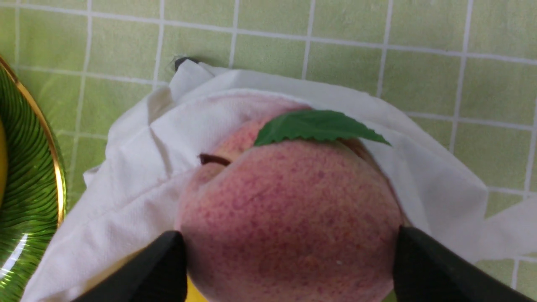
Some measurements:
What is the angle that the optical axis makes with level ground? Approx. 85°.
